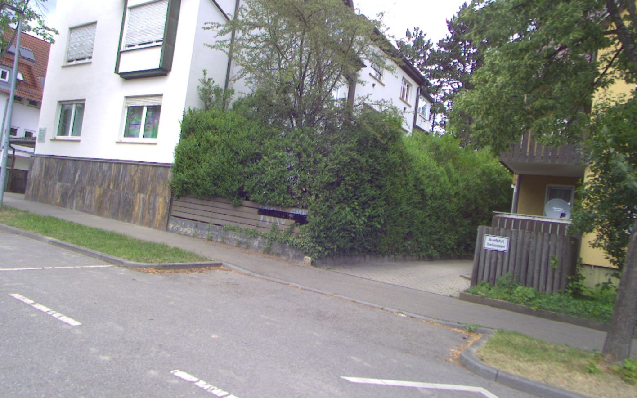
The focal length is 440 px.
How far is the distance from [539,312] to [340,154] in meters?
5.79

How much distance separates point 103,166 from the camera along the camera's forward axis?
16.1 metres

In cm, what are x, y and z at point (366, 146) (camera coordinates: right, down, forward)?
(139, -146, 1297)

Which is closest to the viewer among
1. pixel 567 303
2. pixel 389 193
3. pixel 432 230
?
pixel 567 303

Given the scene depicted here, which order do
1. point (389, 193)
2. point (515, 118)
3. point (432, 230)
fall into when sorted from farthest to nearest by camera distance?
point (432, 230), point (389, 193), point (515, 118)

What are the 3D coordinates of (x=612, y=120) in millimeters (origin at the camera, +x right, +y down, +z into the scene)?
(4781, -1235, 7432)

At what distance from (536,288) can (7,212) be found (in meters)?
14.6

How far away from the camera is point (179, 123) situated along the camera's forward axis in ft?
46.1

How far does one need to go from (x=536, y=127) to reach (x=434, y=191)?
12066 millimetres

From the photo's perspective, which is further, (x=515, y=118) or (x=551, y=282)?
(x=551, y=282)

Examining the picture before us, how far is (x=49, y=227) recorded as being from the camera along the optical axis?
1112 cm

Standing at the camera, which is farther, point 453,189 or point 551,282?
point 453,189

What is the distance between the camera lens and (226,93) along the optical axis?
48.3ft

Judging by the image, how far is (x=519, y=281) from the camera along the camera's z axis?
9440mm

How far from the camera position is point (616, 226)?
859 cm

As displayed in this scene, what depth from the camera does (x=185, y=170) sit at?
519 inches

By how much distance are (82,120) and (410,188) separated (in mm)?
12938

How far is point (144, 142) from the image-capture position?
605 inches

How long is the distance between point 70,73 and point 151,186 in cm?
778

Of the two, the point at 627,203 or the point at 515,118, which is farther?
the point at 627,203

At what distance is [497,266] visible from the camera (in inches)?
382

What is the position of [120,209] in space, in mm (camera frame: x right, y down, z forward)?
(-6906, 345, 15215)

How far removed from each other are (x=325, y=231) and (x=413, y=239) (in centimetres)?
637
